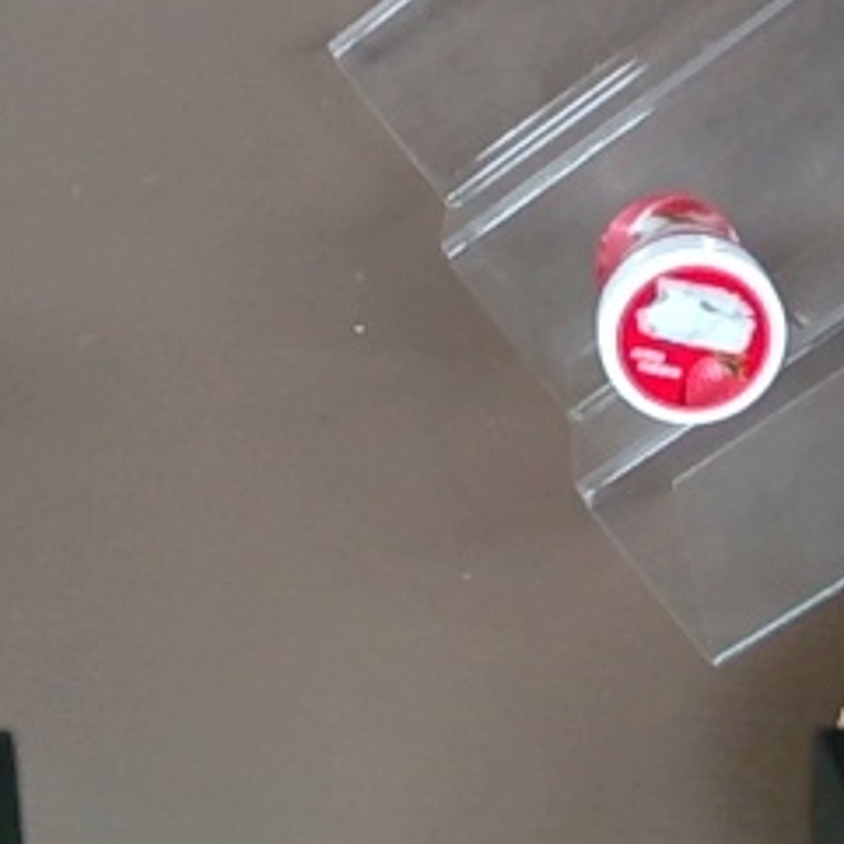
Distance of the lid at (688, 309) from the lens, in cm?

Maybe 39 centimeters.

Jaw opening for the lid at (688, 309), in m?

Approximately 0.06 meters.

